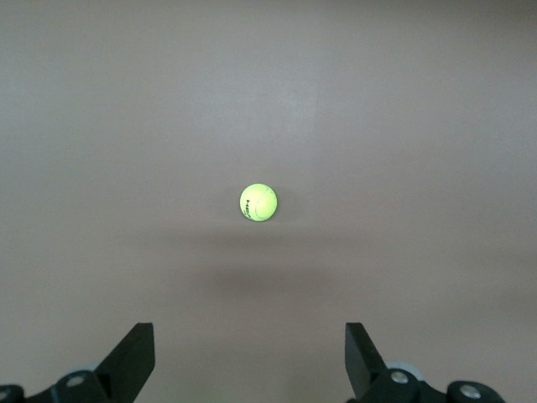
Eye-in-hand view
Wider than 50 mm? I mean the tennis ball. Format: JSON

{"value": true}

